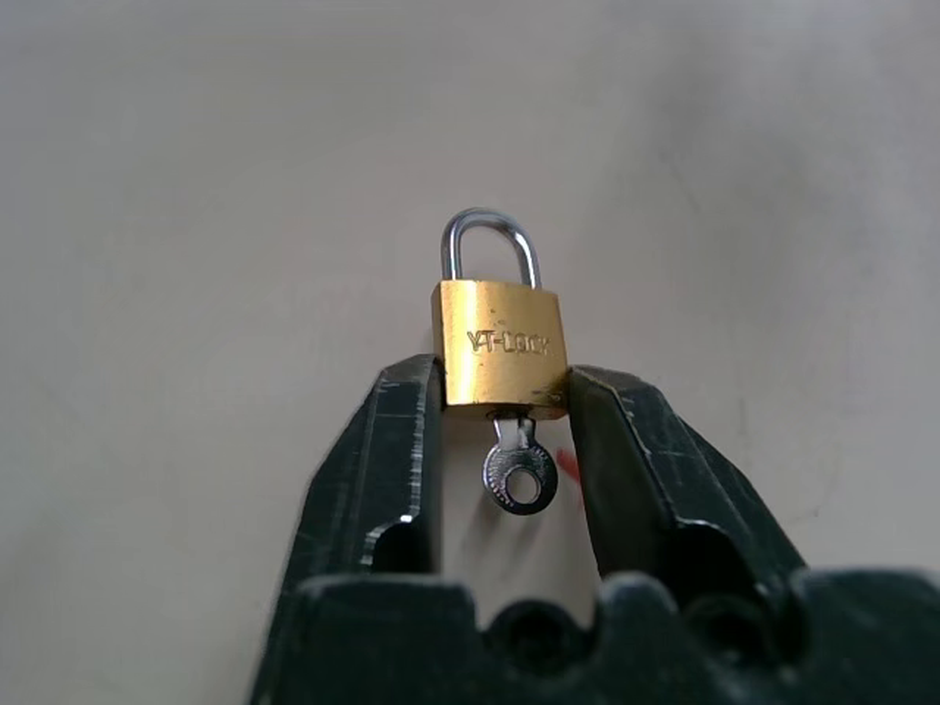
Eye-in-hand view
**Compare the silver shackle at [497, 221] with the small silver key at [517, 451]: which one is closer to the camera?
(1) the small silver key
(2) the silver shackle**
(1)

**Estimate how far from the lens the padlock at [497, 329] is.
(1) 0.11 m
(2) 0.16 m**
(1)

